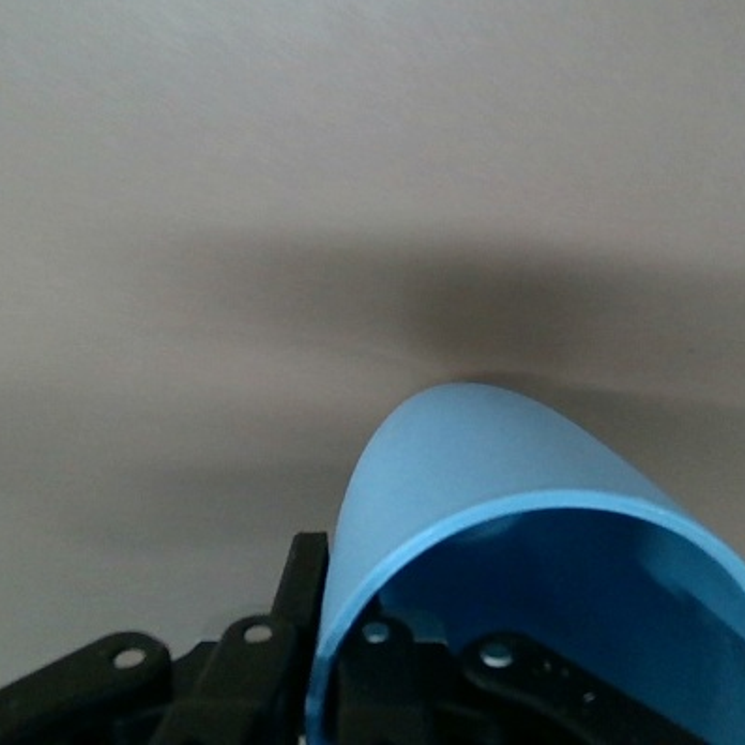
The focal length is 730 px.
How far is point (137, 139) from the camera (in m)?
0.21
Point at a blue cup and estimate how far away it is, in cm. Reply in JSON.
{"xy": [458, 565], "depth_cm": 21.6}
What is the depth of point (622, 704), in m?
0.10
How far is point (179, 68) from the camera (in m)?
0.21
